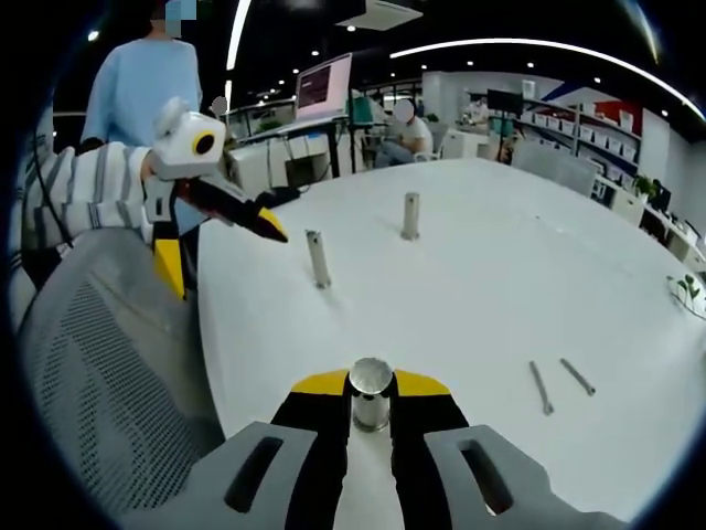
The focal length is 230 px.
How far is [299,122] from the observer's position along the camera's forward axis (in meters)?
0.764

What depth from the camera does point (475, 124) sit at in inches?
135.37

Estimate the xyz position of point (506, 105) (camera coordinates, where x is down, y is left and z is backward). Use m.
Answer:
(-2.532, -2.207, -2.446)

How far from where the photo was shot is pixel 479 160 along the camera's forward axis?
2.895ft

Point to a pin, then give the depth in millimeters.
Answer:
[372, 381], 98 millimeters

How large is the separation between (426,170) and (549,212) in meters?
0.394

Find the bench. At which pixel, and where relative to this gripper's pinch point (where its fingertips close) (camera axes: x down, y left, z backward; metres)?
[474,287], offset (-0.040, -0.115, -0.107)

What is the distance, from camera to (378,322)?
0.669 ft

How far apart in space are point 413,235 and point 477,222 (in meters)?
0.136

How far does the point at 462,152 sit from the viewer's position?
2795mm

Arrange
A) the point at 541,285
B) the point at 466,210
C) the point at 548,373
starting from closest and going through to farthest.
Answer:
1. the point at 548,373
2. the point at 541,285
3. the point at 466,210

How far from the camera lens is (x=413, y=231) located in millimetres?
314

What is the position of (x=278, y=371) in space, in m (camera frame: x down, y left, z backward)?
(0.084, 0.070, -0.165)

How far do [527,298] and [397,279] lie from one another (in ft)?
0.499

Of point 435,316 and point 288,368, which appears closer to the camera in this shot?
point 288,368

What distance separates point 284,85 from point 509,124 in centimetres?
482.9

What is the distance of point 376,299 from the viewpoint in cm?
22.9

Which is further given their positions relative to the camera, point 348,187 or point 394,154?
point 394,154

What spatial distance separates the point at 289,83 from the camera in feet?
13.004
